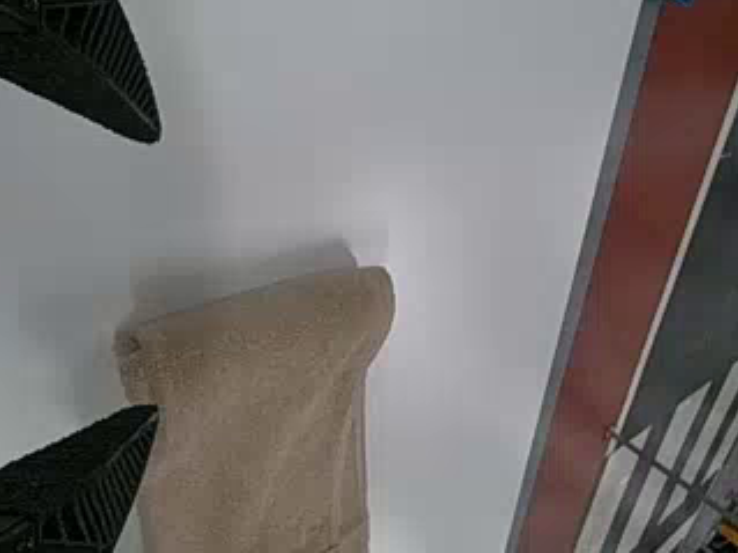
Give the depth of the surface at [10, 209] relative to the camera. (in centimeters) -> 22.4 cm
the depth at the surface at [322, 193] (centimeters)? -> 31.8 cm
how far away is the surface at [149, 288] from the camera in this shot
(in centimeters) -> 27.8 cm
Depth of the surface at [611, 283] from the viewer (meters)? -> 2.535 m
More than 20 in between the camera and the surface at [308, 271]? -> no
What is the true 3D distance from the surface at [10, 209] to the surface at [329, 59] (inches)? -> 7.1 in
